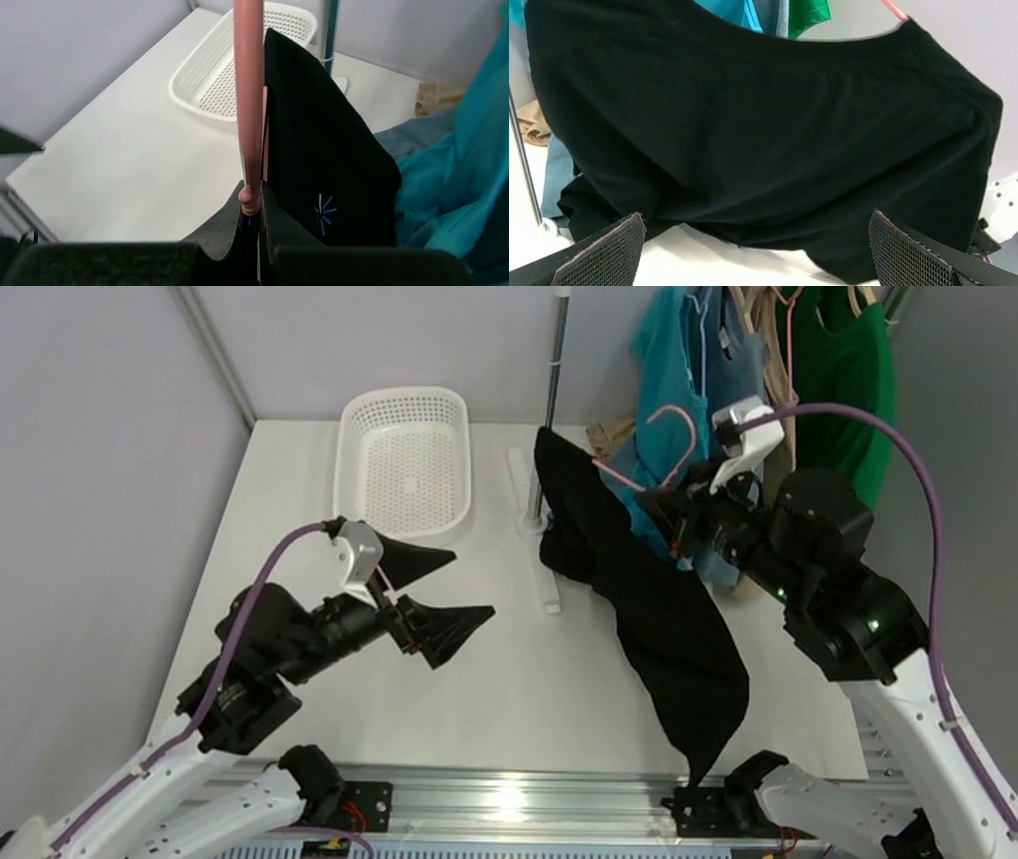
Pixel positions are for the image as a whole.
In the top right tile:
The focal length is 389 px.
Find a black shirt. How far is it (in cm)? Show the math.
Location: (767, 133)
Edge pixels: (537, 92), (989, 166)
Apparent span = sqrt((989 - 537)**2 + (166 - 92)**2) = 458 px
Real span ~ 42.4 cm
Distance = focal length * real span / apparent span = 389 * 42.4 / 458 = 36.0 cm
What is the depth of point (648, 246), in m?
0.556
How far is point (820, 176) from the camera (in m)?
0.404
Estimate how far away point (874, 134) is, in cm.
35.7
